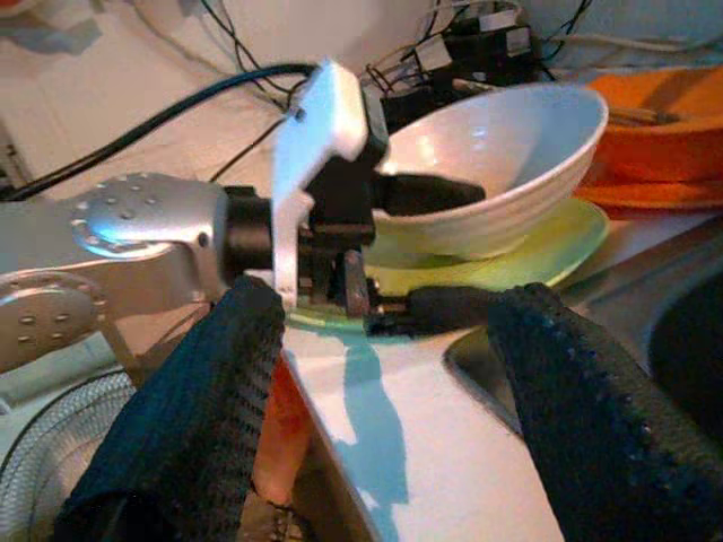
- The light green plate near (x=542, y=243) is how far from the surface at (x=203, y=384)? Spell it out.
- two hundred forty-seven millimetres
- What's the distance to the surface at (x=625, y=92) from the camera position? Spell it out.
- four hundred three millimetres
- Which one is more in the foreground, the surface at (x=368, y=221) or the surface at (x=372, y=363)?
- the surface at (x=368, y=221)
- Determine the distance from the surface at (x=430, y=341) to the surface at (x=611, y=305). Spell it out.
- ninety-five millimetres
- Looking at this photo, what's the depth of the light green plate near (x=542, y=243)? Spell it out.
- two hundred seventy millimetres
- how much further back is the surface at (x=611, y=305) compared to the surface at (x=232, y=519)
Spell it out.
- one hundred sixty-one millimetres
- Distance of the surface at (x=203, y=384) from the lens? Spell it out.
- sixty-six millimetres
